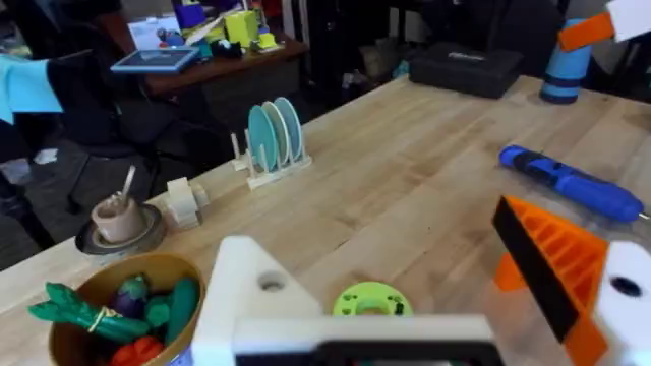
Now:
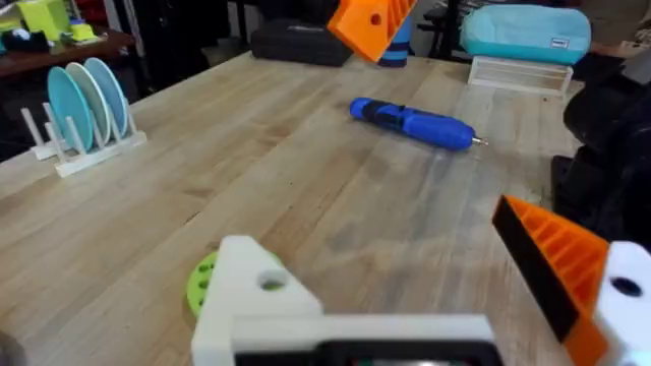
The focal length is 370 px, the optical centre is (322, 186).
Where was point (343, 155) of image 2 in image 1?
[484, 205]
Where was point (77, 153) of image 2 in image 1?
[263, 170]
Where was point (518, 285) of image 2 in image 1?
out of view
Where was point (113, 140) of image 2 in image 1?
[288, 163]
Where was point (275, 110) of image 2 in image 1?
[423, 145]
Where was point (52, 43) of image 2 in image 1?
[244, 50]
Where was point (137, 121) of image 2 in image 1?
[306, 146]
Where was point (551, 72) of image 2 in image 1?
out of view
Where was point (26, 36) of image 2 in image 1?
[227, 45]
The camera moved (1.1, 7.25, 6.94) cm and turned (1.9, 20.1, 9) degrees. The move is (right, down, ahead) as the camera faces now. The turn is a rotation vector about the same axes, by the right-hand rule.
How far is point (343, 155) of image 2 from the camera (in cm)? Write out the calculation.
Match in image 1: (484, 205)
Lens distortion: small
With the camera's turn undone = (484, 205) rotated by (-1.9, -20.1, -9) degrees = (347, 202)
Shift in y = 202 − 155 = 47 px
Pixels from centre = 202 − 186 = 16 px
Depth = (focal length × move down − pixels from centre × move ahead) / shift = (370 × 7.25 − 16 × 6.94) / 47 = (2682.5 − 111.04) / 47 = 2571.46 / 47 = 54.7 cm
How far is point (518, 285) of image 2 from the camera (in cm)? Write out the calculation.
Match in image 1: out of view, so can't triangulate
Depth by eye ≈ 35.7 cm
